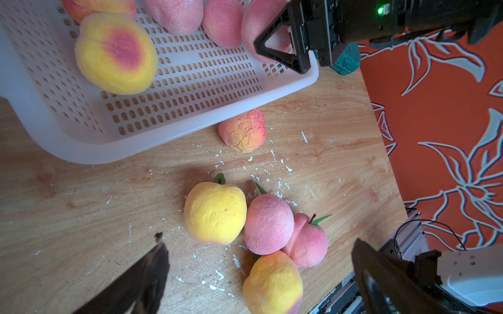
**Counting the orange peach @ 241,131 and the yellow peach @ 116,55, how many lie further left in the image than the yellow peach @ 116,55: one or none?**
none

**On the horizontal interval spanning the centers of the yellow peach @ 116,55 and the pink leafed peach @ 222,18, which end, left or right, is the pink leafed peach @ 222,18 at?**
right

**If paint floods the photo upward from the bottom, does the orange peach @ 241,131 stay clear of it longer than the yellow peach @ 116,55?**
no

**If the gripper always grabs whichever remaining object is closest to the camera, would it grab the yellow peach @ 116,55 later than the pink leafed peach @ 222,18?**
no

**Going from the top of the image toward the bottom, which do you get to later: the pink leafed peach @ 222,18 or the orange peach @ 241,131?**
the orange peach

